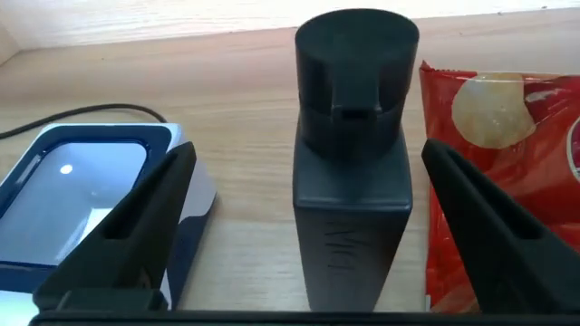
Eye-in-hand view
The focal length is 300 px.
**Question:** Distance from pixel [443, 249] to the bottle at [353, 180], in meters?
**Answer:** 0.12 meters

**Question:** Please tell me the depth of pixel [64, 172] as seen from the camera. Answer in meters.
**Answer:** 0.17 meters

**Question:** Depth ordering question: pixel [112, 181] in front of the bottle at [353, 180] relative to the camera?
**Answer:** No

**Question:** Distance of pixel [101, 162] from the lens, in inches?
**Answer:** 7 inches

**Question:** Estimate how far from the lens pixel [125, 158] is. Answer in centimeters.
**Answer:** 17 centimeters

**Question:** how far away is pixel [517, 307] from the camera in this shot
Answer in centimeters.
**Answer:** 7 centimeters

